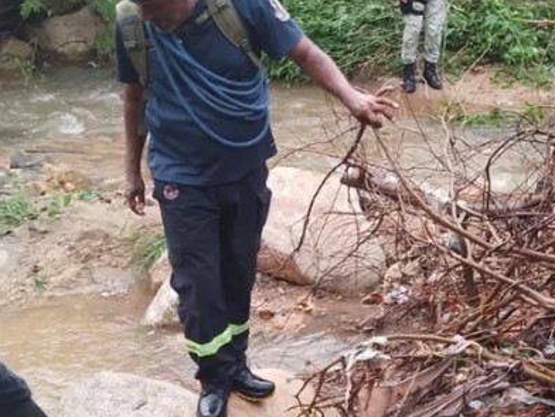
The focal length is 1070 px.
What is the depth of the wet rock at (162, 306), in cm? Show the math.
Opposite edges: (167, 279), (167, 328)
Physical span ≈ 28.0 cm
Span in pixels = 328 - 279 = 49 px
Distance = focal length * physical span / span in pixels = 1070 * 28.0 / 49 = 611.4 cm
